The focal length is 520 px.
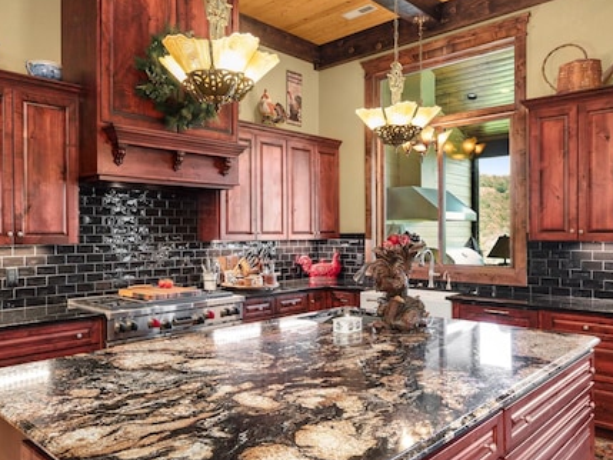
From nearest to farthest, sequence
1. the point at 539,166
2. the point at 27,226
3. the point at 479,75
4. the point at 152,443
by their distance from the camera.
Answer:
the point at 152,443
the point at 27,226
the point at 539,166
the point at 479,75

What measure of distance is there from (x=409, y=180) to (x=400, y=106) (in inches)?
112

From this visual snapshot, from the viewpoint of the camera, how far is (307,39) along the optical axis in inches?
233

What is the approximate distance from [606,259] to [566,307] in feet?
2.35

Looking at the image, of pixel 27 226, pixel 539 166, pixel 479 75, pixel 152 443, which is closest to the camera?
pixel 152 443

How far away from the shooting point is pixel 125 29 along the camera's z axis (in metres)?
3.64

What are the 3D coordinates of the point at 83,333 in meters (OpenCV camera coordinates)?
(-1.46, 0.68, 3.29)

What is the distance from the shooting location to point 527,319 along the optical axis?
4.08m

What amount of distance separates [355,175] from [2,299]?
12.3 feet

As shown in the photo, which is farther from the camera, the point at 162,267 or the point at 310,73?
the point at 310,73

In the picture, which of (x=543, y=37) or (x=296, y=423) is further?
(x=543, y=37)

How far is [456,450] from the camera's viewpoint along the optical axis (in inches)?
57.1

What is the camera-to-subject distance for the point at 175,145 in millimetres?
3886

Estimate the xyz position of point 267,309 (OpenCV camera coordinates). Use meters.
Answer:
(-0.35, 0.71, 4.60)

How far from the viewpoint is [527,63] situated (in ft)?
15.5

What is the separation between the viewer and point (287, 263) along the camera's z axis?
574cm

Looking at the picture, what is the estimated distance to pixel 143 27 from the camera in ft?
12.3

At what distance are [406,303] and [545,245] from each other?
2.54 metres

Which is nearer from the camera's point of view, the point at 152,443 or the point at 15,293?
the point at 152,443

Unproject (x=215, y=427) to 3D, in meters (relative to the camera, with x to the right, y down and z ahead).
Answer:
(-0.23, 0.50, 1.30)

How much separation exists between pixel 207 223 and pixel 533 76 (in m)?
3.11

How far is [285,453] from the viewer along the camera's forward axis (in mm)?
1160

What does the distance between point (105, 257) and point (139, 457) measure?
3233mm
